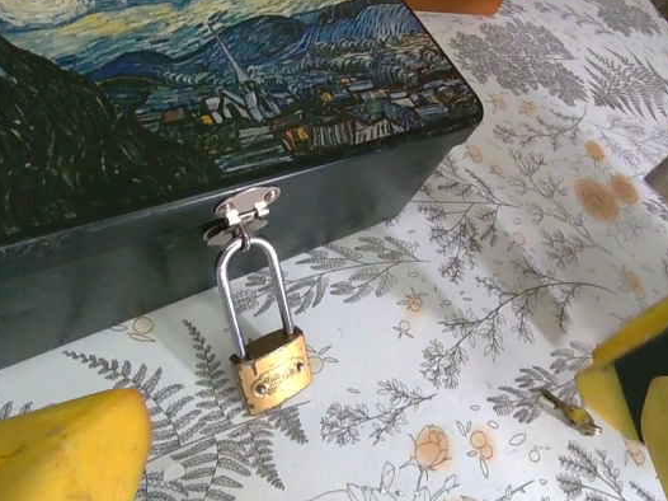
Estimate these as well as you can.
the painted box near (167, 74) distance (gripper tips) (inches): 5.2
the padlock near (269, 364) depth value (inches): 7.5
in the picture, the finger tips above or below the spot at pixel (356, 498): above
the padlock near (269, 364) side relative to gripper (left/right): left
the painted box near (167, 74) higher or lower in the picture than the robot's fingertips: higher
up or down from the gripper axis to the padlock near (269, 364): down
